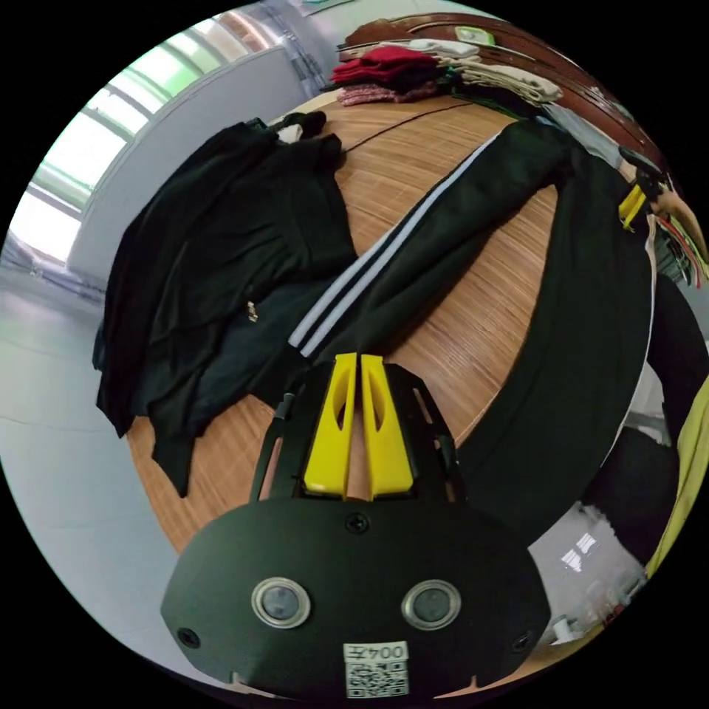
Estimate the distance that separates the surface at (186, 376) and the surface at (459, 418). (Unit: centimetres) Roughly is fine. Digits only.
49

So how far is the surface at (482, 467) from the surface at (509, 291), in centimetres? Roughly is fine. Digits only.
24

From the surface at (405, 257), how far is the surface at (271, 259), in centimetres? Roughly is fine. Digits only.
21

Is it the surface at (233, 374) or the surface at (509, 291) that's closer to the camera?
surface at (509, 291)

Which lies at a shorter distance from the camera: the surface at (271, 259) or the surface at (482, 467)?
surface at (482, 467)

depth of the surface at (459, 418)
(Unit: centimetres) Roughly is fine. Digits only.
24

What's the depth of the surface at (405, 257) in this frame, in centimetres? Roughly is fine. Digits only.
25

